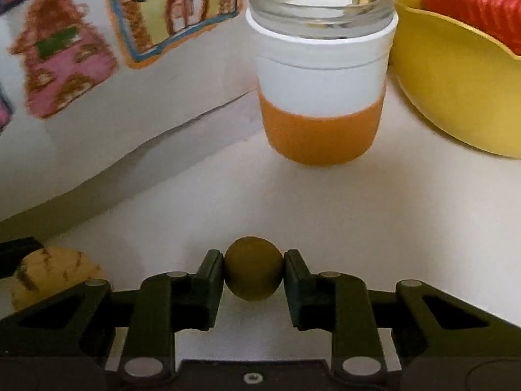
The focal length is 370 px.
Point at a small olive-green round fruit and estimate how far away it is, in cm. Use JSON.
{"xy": [253, 261], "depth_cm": 13.4}
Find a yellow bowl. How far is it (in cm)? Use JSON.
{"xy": [501, 102], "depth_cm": 17.2}
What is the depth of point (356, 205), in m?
0.209
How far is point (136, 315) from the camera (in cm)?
7.4
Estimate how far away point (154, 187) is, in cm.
23.3
